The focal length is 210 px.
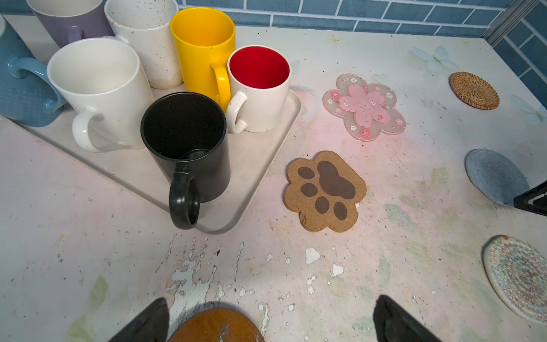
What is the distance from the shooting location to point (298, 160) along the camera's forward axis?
32.2 centimetres

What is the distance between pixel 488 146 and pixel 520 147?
0.242 ft

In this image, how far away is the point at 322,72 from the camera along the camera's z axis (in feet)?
1.40

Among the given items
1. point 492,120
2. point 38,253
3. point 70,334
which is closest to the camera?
point 70,334

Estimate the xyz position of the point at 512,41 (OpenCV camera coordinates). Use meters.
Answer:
(0.636, -0.323, 0.579)

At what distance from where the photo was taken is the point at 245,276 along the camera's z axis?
0.800 feet

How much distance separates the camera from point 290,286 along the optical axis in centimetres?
24.5

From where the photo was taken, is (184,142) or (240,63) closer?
(184,142)

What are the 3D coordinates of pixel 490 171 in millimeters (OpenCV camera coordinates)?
(380, 1, 372)

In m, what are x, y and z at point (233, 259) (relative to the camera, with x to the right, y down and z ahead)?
(-0.048, 0.101, 0.250)

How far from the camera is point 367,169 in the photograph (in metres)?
0.34

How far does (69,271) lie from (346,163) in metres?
0.37

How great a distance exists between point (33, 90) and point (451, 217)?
0.59 m

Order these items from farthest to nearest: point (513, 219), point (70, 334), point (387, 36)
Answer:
point (387, 36) > point (513, 219) > point (70, 334)

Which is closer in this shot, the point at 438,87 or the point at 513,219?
the point at 513,219

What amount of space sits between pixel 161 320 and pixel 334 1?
0.61 meters

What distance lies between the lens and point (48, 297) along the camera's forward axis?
0.21 metres

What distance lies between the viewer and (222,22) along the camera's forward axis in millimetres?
297

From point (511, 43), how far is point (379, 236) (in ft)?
2.30

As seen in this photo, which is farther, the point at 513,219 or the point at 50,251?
the point at 513,219

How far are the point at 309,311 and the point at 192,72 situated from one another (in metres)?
0.32

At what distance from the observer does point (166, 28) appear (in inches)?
10.88

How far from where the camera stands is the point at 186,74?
0.30m
